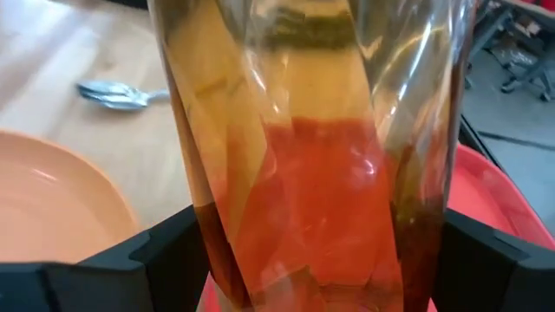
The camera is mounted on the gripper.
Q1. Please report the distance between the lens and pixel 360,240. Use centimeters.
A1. It's roughly 6.7cm from the lens.

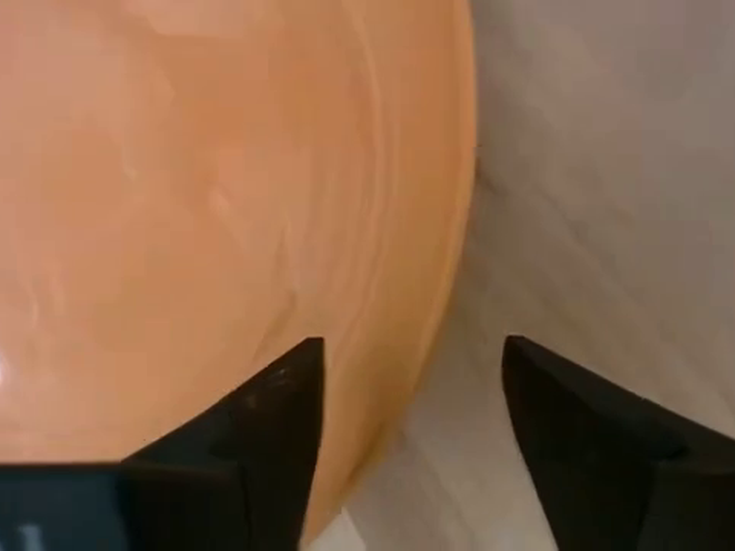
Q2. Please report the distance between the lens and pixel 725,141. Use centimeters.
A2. It's roughly 11.1cm from the lens.

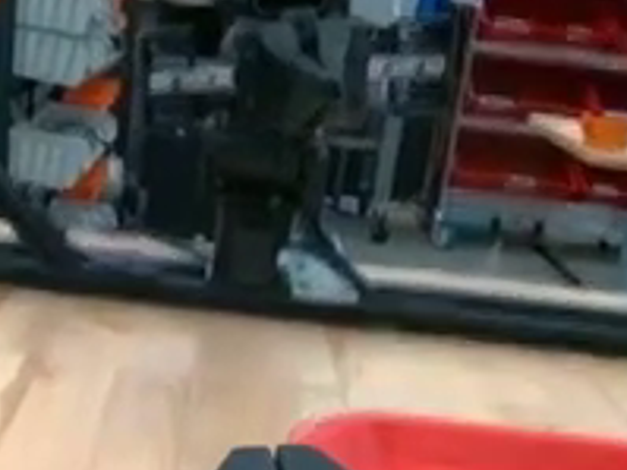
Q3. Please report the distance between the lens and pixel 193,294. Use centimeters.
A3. It's roughly 73.7cm from the lens.

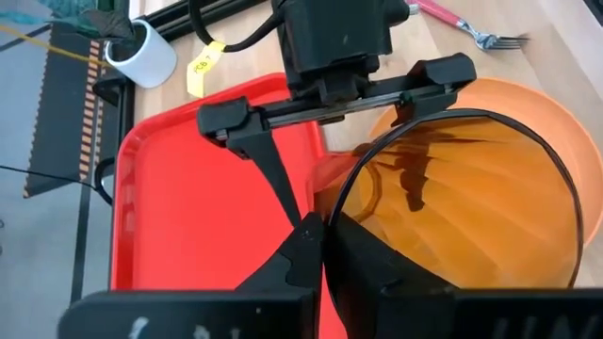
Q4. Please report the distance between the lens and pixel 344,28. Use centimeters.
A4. It's roughly 15.1cm from the lens.

